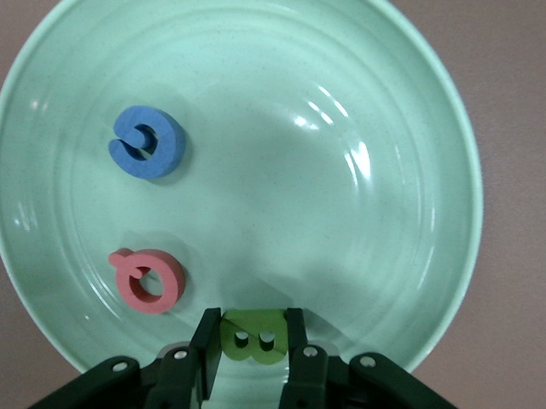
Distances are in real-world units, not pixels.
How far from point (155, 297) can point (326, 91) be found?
0.406 ft

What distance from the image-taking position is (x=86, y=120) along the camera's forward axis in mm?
148

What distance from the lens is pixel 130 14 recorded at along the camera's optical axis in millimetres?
127

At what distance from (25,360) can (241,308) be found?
0.14 meters

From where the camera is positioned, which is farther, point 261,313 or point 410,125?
point 261,313

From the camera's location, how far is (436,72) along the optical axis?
0.359 feet

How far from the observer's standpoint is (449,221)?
0.13m

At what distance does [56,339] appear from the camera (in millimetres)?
151

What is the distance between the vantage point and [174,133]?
0.14m

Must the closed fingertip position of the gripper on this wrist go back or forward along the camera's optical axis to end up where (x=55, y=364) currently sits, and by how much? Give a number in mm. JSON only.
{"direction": "forward", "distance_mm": 21}

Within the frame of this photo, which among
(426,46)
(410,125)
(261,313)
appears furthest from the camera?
(261,313)

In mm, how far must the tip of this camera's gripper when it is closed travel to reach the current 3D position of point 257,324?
19

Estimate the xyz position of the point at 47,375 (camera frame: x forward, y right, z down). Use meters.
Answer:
(0.187, -0.130, 0.097)

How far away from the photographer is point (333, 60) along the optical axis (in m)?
0.13

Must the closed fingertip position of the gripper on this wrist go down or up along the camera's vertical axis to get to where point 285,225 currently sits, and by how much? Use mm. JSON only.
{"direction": "up", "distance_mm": 51}

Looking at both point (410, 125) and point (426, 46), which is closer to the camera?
point (426, 46)

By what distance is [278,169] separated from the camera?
5.72 inches

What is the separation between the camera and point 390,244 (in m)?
0.14

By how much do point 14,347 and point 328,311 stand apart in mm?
178

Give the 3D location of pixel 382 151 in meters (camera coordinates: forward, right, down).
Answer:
(0.137, 0.045, -0.023)

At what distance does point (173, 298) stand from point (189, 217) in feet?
0.13

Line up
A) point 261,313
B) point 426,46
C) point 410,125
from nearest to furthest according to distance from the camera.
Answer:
1. point 426,46
2. point 410,125
3. point 261,313

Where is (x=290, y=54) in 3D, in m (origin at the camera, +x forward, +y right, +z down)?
(0.134, 0.006, -0.062)

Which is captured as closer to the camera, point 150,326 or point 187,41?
point 187,41

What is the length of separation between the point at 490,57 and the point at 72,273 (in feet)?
0.68

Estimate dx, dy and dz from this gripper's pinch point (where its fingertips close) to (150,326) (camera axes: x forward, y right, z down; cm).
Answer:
(0.2, -5.2, 0.2)

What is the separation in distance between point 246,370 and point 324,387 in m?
0.08
